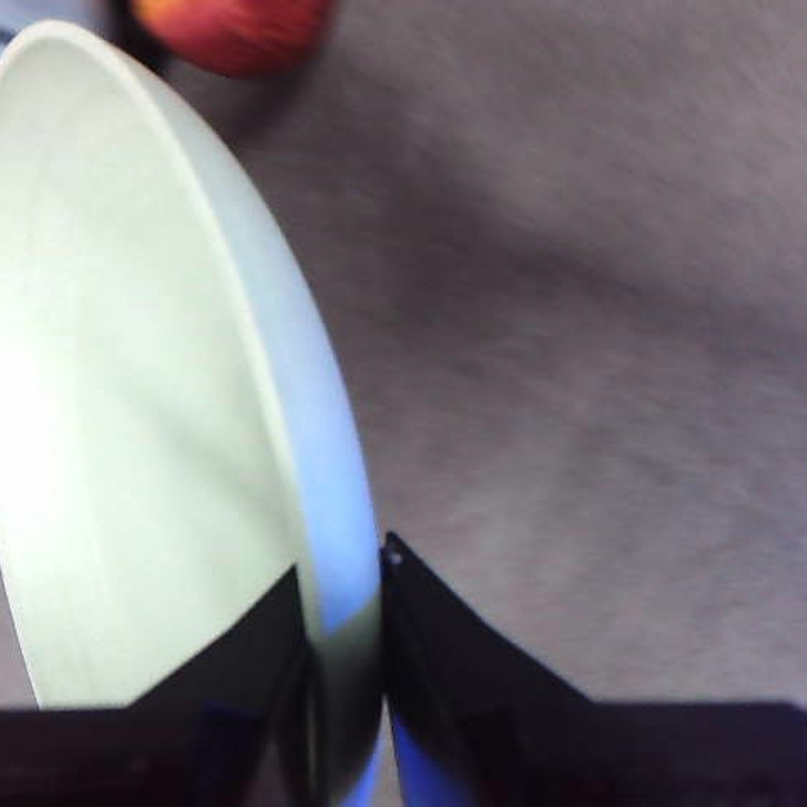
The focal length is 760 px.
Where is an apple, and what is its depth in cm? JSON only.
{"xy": [232, 37], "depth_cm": 27.8}
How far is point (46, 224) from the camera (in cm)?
20.2
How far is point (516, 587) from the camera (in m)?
0.281
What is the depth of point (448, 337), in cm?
29.4
